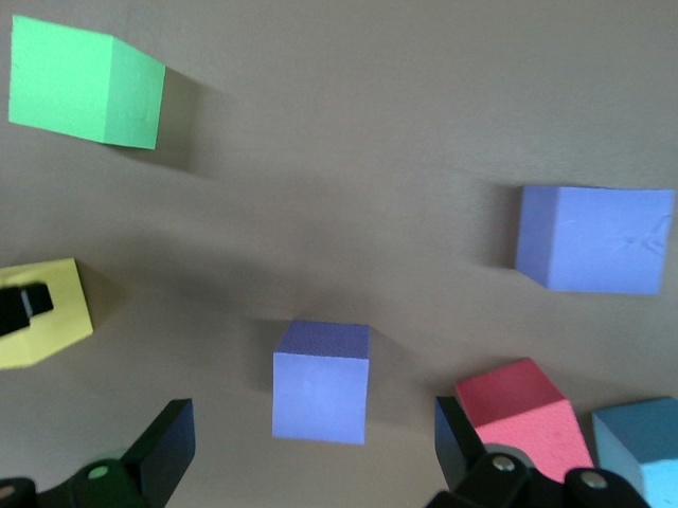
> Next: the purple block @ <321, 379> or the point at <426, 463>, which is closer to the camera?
That's the purple block @ <321, 379>.
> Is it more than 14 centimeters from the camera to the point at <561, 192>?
yes
